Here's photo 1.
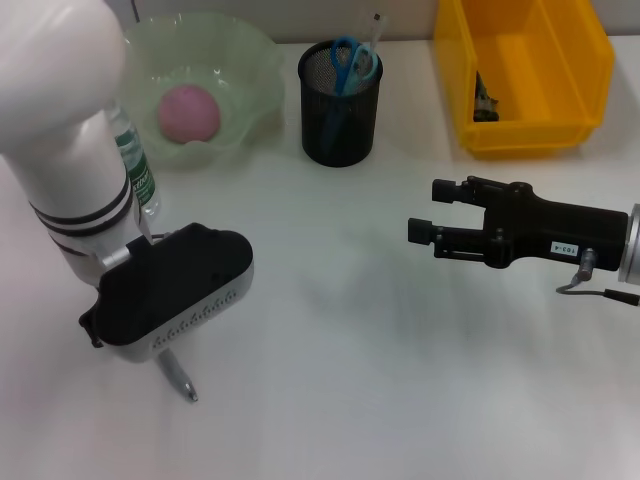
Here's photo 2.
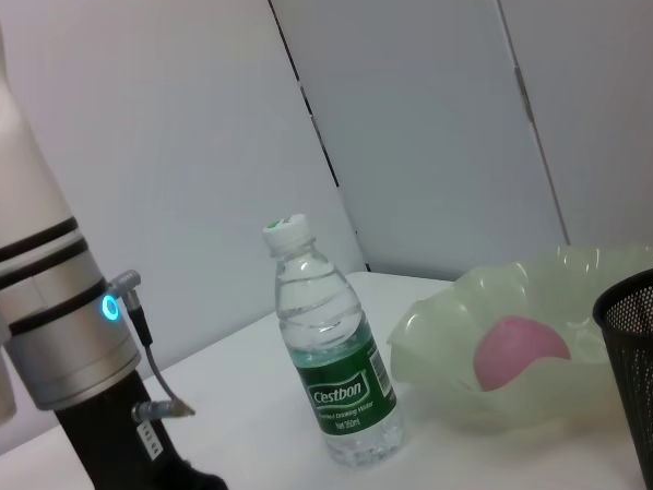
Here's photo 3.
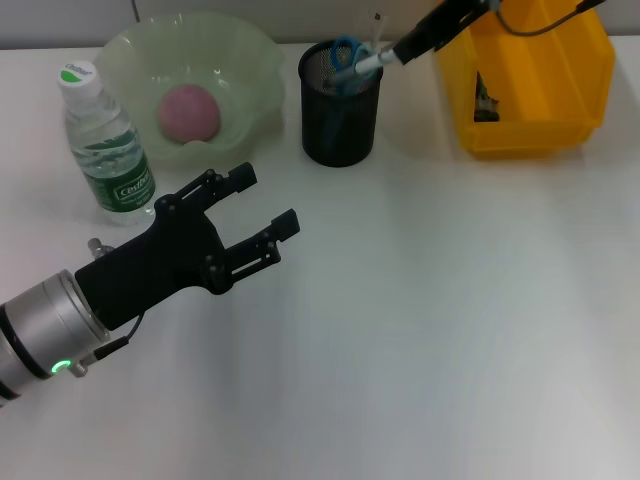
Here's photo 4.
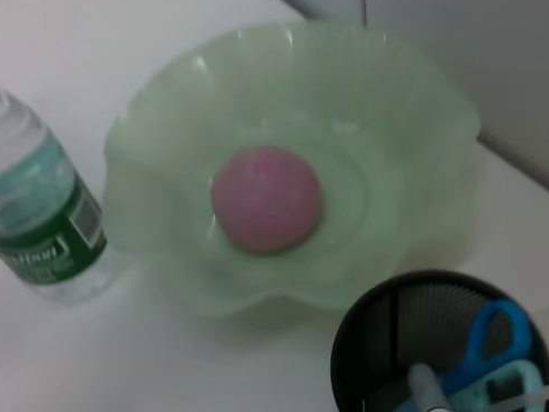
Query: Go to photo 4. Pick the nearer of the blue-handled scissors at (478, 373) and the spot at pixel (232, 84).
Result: The blue-handled scissors at (478, 373)
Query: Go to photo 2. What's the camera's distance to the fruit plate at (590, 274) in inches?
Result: Around 21.2 in
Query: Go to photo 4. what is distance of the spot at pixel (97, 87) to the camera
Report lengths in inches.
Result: Around 20.7 in
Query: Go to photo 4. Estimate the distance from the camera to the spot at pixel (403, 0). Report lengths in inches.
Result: Around 16.8 in
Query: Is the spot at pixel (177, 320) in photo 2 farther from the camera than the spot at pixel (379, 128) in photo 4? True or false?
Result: True
